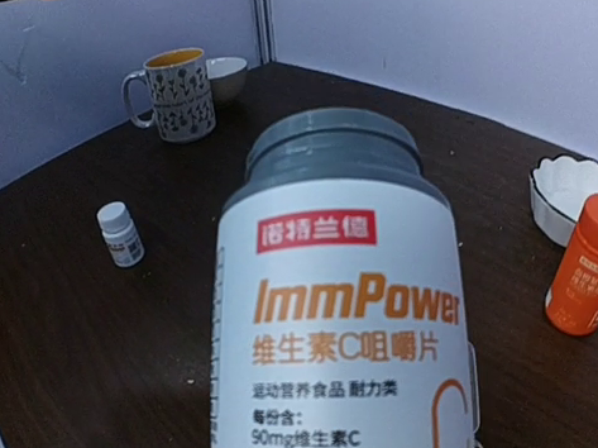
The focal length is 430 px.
In this picture, how far from the camera is the surface at column 306, row 211? 0.070 meters
The surface at column 216, row 443 — depth? 0.066 meters
Between the surface at column 202, row 327 and the surface at column 285, row 342, what's the distance? 0.291 meters
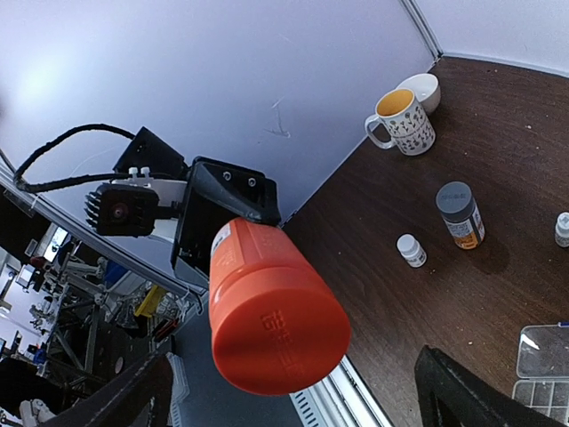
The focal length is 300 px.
In this picture, how far from the camera is the surface at column 296, row 414? 0.432 meters
The surface at column 402, row 97 — depth? 0.549 meters
Between the surface at column 402, row 97 and the surface at column 284, row 142, what's the distance? 0.305 meters
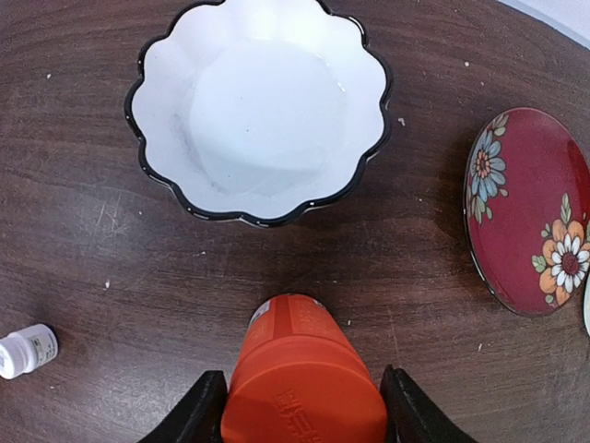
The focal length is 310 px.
In this picture, how far from the camera is the surface at column 308, row 329? 0.107 meters
The surface at column 76, row 203 — depth? 0.179 meters
Between the surface at column 308, row 329 and the surface at column 160, row 369, what's the distance? 0.132 meters
